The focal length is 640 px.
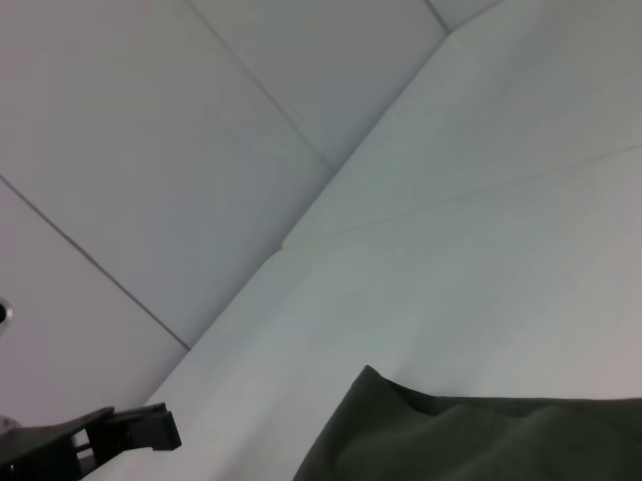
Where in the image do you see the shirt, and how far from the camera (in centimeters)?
[492,444], 35.7 centimeters

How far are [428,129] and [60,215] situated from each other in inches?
20.57

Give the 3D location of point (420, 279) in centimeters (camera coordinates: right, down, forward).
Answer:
(9.1, 3.6, 59.0)

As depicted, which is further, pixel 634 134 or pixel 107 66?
pixel 107 66

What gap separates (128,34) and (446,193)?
546 millimetres

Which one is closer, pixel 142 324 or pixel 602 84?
pixel 602 84

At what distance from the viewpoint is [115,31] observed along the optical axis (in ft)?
3.089

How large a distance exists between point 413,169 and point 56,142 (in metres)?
0.483

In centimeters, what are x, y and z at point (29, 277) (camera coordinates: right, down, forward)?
(-38.3, 4.8, 85.9)

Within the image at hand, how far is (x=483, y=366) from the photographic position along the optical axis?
0.429 meters

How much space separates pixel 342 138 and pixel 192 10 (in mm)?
325

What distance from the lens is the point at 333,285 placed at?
730 mm

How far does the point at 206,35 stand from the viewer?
3.335 feet

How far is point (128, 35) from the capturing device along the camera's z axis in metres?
0.951

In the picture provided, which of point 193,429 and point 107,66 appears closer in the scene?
point 193,429

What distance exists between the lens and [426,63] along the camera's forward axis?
4.081ft

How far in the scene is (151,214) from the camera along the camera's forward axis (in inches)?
37.45

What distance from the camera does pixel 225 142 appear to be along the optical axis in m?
1.022
